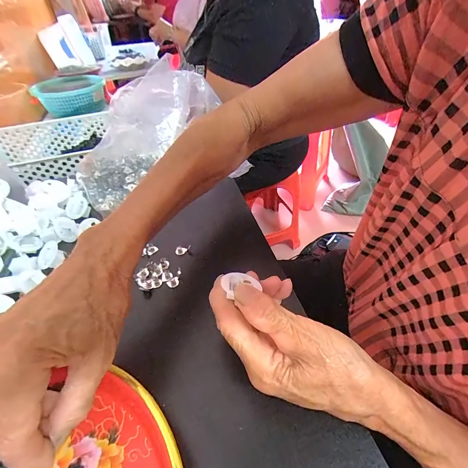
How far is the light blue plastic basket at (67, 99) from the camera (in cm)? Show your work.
Edges: (29, 92), (105, 84)
Real span ~ 28.9 cm
Apparent span = sqrt((105 - 29)**2 + (92 - 84)**2) = 76 px
Focal length ~ 260 px
Depth = focal length * real span / apparent span = 260 * 28.9 / 76 = 98.9 cm
